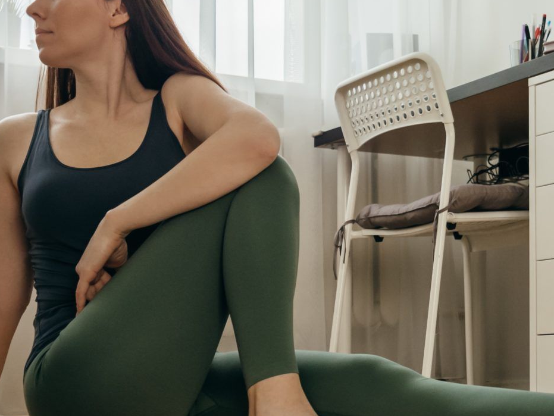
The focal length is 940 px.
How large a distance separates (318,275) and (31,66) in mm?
932

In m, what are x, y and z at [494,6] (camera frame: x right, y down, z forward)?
(0.76, -0.71, 3.21)

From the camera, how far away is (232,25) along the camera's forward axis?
265 centimetres

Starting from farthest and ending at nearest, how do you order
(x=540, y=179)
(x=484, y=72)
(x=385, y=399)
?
(x=484, y=72), (x=540, y=179), (x=385, y=399)

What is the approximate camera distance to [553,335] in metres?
1.87

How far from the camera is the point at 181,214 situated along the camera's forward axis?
49.9 inches

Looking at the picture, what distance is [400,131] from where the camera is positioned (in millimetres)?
2478

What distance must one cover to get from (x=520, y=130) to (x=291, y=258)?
58.6 inches

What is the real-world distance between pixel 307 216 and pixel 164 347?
1.49 meters

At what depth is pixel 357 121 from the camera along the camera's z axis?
240cm

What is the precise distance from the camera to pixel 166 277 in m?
1.23

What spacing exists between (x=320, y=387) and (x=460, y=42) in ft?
6.77

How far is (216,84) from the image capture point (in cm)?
147

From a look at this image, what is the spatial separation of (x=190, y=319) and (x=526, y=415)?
1.44ft

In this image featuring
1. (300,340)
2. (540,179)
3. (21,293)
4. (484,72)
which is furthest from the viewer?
(484,72)

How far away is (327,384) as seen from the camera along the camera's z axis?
4.03 feet

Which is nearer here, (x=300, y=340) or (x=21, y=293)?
(x=21, y=293)

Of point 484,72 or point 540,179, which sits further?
point 484,72

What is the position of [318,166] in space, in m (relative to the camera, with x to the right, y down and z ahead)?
(0.12, -0.12, 2.70)

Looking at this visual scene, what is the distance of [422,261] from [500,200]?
70cm

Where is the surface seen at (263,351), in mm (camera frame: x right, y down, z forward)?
(-16, 181, 1200)

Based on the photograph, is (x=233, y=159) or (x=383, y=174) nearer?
(x=233, y=159)

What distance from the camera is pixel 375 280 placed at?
9.00ft
